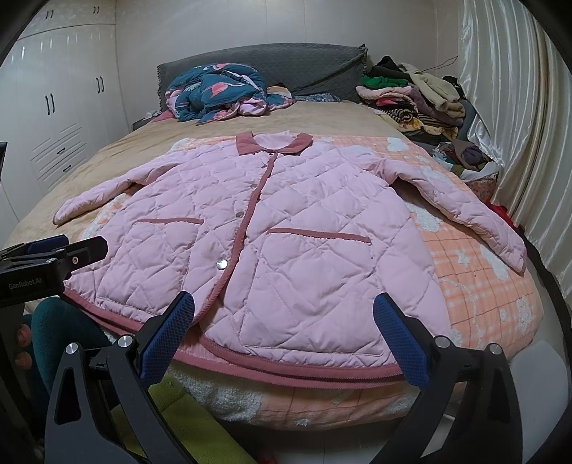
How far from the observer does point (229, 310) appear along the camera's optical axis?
219 millimetres

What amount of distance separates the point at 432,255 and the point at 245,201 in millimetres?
318

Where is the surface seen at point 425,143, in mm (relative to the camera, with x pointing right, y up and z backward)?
(1117, 715, -1412)

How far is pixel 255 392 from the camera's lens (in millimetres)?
196

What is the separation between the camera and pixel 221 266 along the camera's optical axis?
0.260 metres

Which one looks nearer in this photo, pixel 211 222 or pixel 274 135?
pixel 211 222

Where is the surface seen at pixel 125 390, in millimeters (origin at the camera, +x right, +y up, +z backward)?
(-48, -48, -40)

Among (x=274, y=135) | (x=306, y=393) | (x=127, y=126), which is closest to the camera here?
(x=306, y=393)

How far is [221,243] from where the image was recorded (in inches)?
11.20

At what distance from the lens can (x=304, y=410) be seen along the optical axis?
188mm

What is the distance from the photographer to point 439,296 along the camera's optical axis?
202mm

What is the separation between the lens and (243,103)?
1151mm

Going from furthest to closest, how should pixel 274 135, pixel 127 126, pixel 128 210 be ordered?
pixel 127 126, pixel 274 135, pixel 128 210

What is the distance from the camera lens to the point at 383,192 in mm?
371

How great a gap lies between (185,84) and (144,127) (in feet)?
1.720

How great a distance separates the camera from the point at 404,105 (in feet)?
4.406

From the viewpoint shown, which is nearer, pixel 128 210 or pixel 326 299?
pixel 326 299

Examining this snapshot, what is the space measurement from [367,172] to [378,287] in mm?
302

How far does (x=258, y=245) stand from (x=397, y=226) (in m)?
0.200

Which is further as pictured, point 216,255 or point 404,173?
point 404,173

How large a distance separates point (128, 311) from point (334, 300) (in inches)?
9.64

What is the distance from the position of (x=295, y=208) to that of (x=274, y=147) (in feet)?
1.109

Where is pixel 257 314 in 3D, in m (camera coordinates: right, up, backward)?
(-0.028, -0.082, -0.209)
